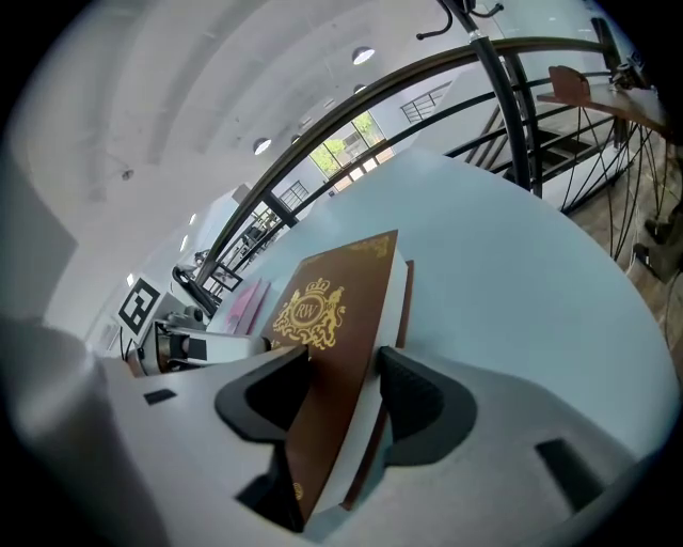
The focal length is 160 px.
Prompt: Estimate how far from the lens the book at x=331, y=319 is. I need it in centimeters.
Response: 12.1 cm

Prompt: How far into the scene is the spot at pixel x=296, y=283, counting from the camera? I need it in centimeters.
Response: 16.9 cm

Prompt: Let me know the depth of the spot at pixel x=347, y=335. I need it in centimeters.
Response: 10.9 cm

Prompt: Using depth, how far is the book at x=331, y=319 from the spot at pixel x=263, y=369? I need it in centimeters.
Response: 6.4 cm

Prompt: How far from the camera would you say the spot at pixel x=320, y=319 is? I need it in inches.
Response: 5.0 in

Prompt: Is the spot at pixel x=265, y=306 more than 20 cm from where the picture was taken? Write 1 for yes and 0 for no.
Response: 1

